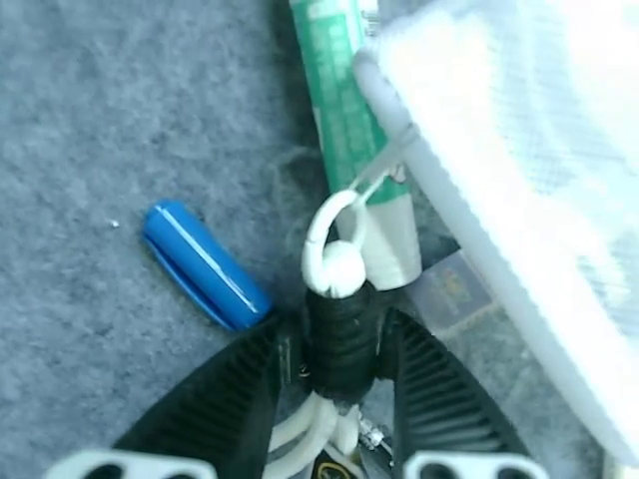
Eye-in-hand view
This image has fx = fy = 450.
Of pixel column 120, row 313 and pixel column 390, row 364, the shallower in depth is pixel column 390, row 364.
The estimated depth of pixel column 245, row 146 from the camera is 120 millimetres.
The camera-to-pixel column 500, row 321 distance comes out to 132 millimetres.
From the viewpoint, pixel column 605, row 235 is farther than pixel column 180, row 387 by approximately 21 millimetres.
